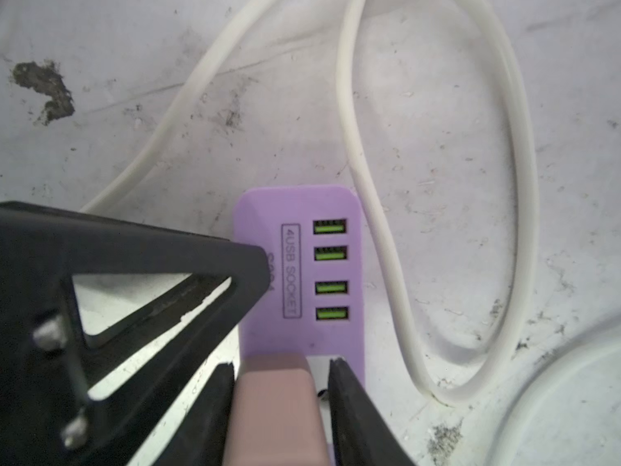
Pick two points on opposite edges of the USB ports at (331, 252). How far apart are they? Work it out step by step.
Physical size ≈ 1.2 cm
Edge pixels: (314, 254), (347, 252)
Apparent size = √((347 − 314)² + (254 − 252)²) = 33 px
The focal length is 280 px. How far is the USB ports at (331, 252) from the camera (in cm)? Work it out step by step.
Distance from the camera = focal length × physical size / apparent size = 280 × 1.2 / 33 = 10.2 cm
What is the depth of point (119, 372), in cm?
13.9
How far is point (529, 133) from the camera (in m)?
0.126
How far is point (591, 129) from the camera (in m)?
0.131
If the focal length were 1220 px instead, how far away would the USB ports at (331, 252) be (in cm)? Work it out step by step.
Distance from the camera = focal length × physical size / apparent size = 1220 × 1.2 / 33 = 44.4 cm
